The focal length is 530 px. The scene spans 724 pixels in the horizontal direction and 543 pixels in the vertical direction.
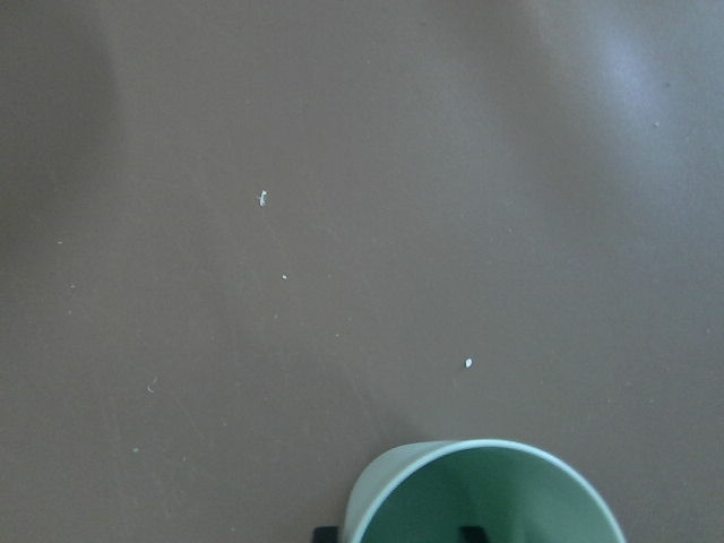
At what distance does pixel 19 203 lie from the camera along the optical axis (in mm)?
224

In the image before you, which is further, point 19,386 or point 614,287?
point 614,287

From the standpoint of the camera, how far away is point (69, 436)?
0.208 metres

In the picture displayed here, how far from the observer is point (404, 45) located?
0.835ft

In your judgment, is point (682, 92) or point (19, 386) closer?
point (19, 386)

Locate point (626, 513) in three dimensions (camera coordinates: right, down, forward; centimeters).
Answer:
(11.1, 10.0, 22.0)

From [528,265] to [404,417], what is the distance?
88mm

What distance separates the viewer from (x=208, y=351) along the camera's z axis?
0.219 meters

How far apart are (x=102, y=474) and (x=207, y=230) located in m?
0.106

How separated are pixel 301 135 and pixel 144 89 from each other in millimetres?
74

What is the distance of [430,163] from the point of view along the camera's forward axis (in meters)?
0.244

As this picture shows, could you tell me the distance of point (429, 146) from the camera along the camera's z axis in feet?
0.805

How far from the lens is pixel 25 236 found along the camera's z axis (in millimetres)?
222

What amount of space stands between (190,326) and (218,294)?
0.68 inches

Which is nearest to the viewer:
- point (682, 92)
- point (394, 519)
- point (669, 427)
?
point (394, 519)

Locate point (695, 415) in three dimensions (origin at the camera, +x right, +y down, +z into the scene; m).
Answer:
(0.147, 0.062, 0.231)

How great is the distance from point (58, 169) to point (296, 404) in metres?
0.145

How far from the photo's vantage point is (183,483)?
0.208 metres

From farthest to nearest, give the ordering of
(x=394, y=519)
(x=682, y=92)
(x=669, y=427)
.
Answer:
(x=682, y=92)
(x=669, y=427)
(x=394, y=519)

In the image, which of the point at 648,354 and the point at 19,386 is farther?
the point at 648,354

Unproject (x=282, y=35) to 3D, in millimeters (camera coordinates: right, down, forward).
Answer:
(-38, -114, 250)

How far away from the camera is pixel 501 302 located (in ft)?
0.766

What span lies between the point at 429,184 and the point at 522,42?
0.297ft
